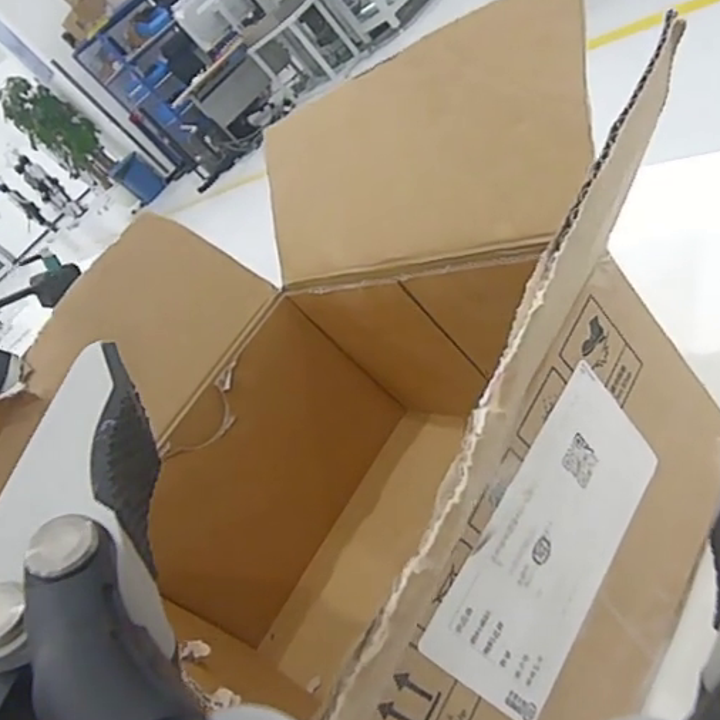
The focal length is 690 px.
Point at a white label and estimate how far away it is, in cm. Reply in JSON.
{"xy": [507, 619], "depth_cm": 25.2}
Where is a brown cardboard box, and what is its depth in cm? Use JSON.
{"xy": [343, 421], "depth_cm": 54.9}
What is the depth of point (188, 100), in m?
5.11
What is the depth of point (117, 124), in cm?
538.0
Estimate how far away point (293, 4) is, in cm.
491.1
